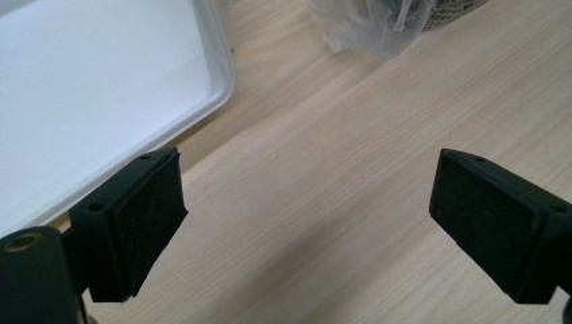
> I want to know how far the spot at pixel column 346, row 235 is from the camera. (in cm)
15.7 cm
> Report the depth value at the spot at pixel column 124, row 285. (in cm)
7.0 cm
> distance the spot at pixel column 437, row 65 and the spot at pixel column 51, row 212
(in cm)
25.2 cm
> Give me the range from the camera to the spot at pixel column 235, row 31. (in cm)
20.5 cm
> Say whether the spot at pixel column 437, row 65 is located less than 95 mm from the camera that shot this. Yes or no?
No
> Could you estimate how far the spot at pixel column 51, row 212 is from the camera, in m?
0.164 m
